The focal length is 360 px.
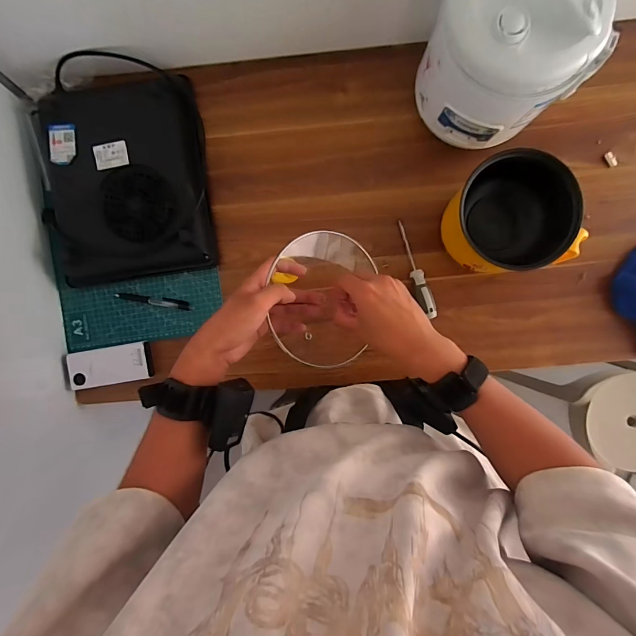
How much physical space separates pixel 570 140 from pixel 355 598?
795 millimetres

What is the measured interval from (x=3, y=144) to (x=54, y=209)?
12.0 centimetres

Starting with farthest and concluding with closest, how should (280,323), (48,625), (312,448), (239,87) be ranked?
(239,87) > (280,323) > (312,448) > (48,625)

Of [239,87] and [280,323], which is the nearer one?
[280,323]

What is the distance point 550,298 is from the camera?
65.0 cm

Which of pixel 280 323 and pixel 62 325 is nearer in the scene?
pixel 280 323

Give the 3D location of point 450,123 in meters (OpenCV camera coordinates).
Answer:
(0.209, -0.308, 0.555)

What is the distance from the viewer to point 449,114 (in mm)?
543

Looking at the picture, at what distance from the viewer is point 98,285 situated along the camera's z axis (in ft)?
2.12

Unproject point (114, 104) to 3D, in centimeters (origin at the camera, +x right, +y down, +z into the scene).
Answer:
(-34.3, -35.9, 58.6)

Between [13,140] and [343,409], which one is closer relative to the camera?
[343,409]

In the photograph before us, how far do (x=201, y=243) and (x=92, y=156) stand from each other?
22.8 centimetres

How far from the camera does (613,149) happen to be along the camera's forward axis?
25.40 inches

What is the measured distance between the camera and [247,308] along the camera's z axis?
14.04 inches

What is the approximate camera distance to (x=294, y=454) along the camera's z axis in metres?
0.36

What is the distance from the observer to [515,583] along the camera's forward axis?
0.22 metres

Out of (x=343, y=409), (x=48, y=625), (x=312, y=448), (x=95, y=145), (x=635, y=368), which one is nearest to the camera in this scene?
(x=48, y=625)

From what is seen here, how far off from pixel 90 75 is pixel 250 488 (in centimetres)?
75.0

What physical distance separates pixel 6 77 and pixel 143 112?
231 mm

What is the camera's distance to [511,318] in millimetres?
647

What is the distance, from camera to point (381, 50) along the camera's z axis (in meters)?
0.64

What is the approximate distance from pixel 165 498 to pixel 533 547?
1.069 ft

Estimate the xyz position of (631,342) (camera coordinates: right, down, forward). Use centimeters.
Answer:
(55.3, 4.1, 63.3)
